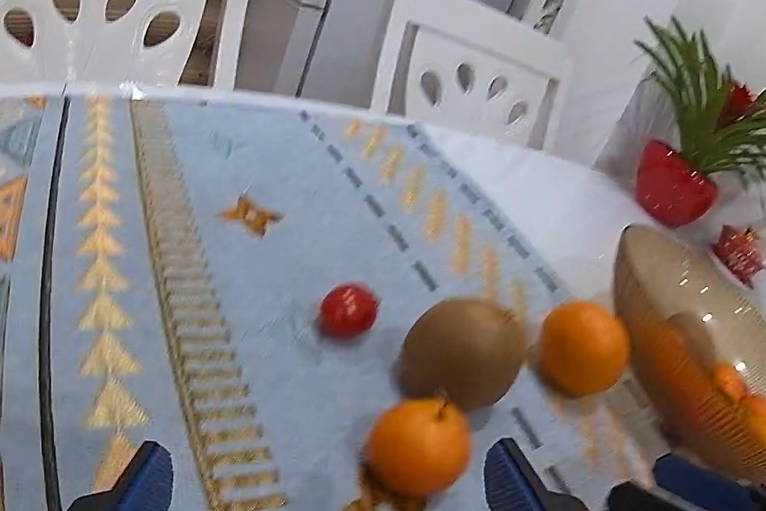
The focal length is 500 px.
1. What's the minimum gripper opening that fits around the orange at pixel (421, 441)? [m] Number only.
0.043
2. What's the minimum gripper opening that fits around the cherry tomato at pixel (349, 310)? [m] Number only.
0.029
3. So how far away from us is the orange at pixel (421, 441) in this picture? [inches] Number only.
7.2
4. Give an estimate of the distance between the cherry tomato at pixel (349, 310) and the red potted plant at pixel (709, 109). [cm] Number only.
71.6
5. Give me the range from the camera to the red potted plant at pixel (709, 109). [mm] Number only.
540
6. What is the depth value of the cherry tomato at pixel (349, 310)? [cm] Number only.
24.5
